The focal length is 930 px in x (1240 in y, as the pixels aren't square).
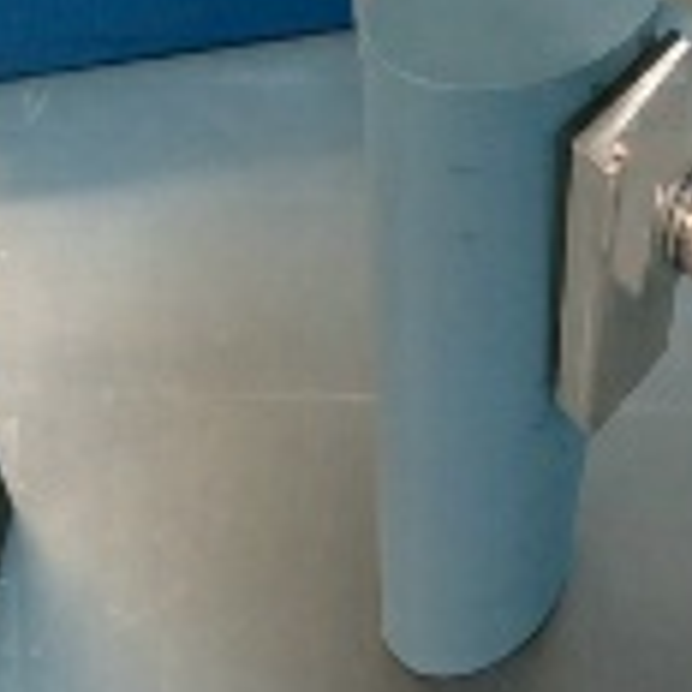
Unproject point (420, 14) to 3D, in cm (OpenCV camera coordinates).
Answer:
(1.0, -3.2, 12.6)

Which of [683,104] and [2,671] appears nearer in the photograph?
[683,104]

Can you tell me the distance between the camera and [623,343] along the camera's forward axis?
13.3 cm

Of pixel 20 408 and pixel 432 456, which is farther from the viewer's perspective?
pixel 20 408

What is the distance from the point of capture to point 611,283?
12.5 cm

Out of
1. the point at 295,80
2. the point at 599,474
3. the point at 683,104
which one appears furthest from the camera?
the point at 295,80

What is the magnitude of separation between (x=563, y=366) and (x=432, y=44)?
0.041 meters

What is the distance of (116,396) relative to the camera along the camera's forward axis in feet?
0.705

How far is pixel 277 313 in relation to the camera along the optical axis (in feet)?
0.742

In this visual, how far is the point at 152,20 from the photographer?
0.270 metres

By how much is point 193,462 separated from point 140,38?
0.109 meters

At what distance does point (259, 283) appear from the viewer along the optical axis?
23.1 centimetres

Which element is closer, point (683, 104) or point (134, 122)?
point (683, 104)

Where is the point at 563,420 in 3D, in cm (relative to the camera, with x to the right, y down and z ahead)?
(3.6, 0.9, 15.2)

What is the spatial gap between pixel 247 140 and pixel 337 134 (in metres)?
0.024

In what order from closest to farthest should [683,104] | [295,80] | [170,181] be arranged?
[683,104] < [170,181] < [295,80]

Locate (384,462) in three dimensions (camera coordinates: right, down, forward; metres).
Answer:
(0.007, 0.015, 0.163)

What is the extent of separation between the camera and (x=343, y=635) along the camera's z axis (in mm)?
182

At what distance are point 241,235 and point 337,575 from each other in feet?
0.258

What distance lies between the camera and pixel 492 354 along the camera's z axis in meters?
0.138

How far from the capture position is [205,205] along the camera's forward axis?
24.6cm

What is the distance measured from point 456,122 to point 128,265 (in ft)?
0.438

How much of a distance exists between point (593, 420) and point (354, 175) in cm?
12.5
